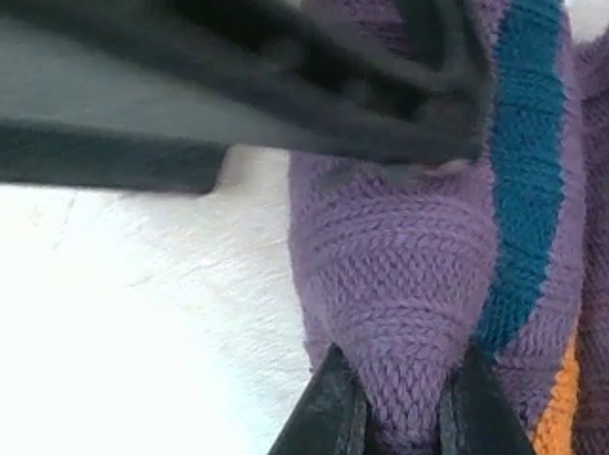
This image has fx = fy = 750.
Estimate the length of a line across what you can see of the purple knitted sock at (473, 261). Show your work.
Physical size ≈ 3.8 cm
Edges: (293, 261), (581, 261)
Size in pixels = 581 − 293 = 288 px
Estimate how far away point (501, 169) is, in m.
0.101
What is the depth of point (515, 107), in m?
0.105
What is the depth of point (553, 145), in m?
0.105
